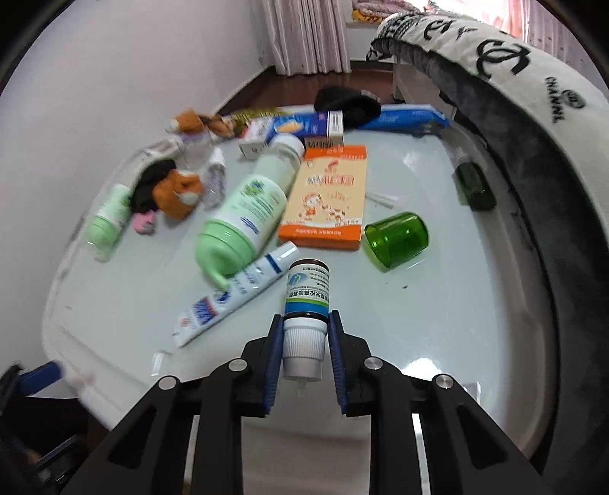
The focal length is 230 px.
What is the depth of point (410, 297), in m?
0.154
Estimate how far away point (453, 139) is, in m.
0.228
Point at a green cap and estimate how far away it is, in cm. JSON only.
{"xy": [396, 240], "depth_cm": 15.8}
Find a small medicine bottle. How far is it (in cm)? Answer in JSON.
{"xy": [306, 301], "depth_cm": 11.5}
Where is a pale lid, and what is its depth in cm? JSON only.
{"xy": [303, 348], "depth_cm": 10.6}
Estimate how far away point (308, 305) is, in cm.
11.3
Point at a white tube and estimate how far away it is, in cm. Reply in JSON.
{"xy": [236, 293], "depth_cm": 16.1}
